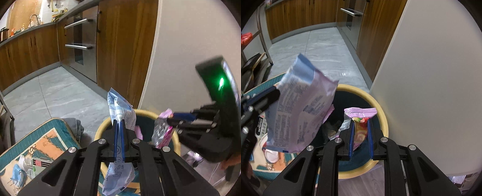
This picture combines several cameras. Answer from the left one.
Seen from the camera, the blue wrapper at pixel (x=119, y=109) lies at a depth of 14 centimetres.
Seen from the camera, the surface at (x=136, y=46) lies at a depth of 38 centimetres.
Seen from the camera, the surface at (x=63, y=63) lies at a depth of 117 centimetres.
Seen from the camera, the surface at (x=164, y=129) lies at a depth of 17 centimetres.
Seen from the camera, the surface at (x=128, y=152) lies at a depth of 7 centimetres.
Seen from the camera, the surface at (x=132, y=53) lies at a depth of 42 centimetres.
